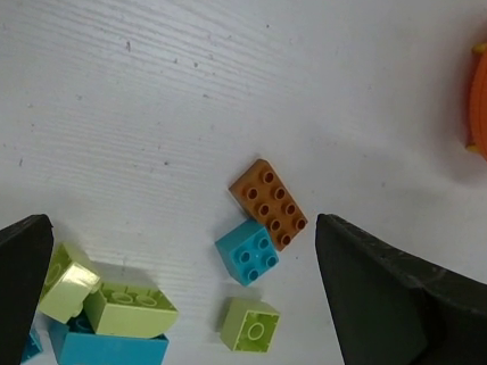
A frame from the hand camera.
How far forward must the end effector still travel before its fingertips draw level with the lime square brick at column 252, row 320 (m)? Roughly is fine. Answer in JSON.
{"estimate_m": 0.04}

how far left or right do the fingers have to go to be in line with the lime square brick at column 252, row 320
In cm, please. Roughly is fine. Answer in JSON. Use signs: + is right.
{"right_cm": 4}

